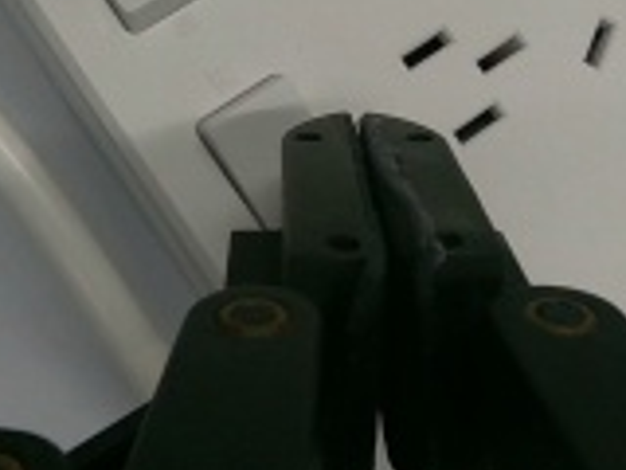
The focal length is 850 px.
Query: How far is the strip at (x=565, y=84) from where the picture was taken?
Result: 12.1 cm.
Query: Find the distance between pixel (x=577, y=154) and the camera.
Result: 11.9 cm.
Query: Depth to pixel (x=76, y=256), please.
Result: 11.1 cm.
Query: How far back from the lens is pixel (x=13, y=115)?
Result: 13.0 cm.
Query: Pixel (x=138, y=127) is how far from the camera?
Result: 10.9 cm.
